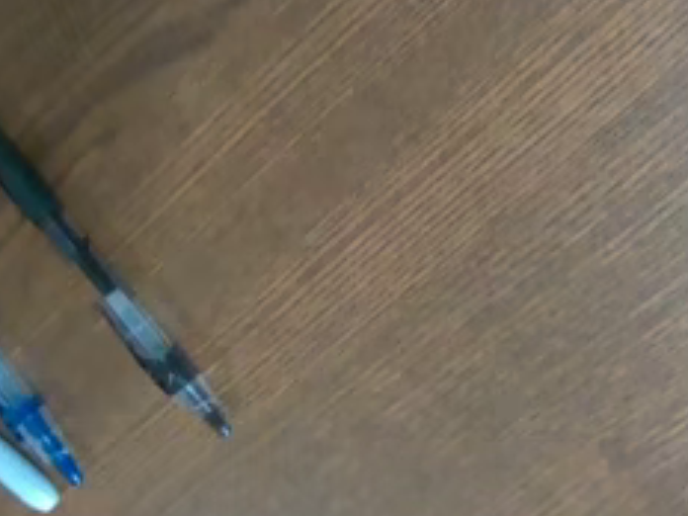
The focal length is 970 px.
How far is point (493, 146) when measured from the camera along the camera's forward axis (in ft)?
0.911

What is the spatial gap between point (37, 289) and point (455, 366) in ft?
0.455

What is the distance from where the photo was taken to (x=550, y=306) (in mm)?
285

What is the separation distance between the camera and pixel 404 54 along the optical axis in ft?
0.910

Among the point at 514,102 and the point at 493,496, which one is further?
the point at 493,496

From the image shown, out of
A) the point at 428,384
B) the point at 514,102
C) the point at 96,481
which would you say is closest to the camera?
the point at 514,102

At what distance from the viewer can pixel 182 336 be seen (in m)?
0.313

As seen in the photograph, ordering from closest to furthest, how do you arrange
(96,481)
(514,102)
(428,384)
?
(514,102)
(428,384)
(96,481)

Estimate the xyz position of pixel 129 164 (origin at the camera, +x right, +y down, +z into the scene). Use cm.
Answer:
(-6.7, -2.9, 30.4)

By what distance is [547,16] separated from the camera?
26.6 centimetres

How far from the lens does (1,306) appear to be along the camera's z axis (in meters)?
0.325

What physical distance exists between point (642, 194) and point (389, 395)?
0.098 m

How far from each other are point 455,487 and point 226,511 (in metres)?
0.077

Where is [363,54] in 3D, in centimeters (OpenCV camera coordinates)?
(0.6, -6.0, 28.0)

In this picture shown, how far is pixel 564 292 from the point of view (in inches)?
11.12

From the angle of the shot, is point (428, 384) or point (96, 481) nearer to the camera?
point (428, 384)

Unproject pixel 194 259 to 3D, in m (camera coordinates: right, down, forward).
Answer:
(-0.046, 0.000, 0.306)

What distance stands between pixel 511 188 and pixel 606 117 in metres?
0.034

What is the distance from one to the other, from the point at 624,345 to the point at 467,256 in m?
0.053

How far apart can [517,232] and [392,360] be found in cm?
5.6

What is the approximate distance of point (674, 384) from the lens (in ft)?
0.923

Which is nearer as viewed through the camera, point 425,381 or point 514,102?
point 514,102

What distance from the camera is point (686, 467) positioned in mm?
286
